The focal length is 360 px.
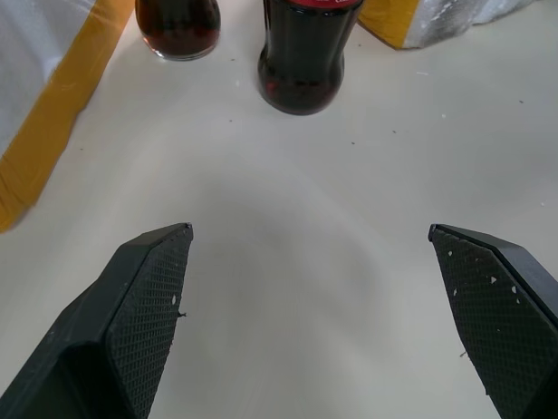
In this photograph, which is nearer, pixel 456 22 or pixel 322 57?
pixel 322 57

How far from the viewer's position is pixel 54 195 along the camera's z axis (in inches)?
7.49

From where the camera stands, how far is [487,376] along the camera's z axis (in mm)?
76

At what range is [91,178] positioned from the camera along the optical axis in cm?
19.7

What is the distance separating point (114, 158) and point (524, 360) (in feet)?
0.67

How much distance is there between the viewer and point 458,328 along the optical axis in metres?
0.09

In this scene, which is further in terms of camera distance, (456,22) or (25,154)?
(456,22)

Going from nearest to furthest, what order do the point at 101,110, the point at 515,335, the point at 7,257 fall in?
the point at 515,335
the point at 7,257
the point at 101,110

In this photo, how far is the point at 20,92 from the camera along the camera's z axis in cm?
17.6

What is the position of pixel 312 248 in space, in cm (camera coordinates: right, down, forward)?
(1.7, 2.0, 18.4)

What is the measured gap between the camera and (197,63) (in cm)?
24.4

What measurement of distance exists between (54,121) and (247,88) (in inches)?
4.56

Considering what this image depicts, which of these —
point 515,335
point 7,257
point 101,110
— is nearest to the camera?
point 515,335

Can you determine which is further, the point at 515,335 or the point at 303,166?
the point at 303,166

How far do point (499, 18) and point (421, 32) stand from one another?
8.4cm

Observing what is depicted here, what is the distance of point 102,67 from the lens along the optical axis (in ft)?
0.77

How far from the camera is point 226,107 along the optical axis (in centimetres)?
22.7

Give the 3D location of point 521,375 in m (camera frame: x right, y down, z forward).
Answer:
(0.045, 0.031, 0.065)

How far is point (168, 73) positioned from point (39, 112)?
8.3 centimetres

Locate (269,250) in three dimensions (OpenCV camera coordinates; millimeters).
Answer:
(-5, 21, 181)

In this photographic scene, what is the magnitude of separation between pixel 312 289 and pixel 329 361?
0.108 ft

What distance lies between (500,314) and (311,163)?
0.15 m

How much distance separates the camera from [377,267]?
180 mm
